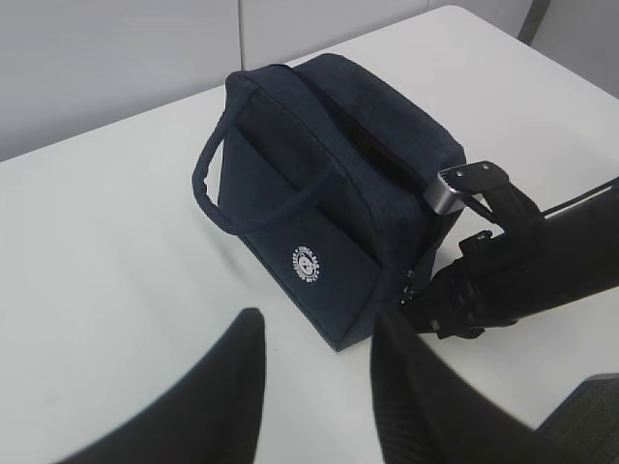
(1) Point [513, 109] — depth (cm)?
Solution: 71
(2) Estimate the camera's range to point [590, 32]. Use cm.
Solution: 106
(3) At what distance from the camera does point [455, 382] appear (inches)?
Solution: 3
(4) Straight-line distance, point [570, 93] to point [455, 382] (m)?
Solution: 0.79
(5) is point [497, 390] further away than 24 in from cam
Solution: Nope
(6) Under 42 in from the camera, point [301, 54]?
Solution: Yep
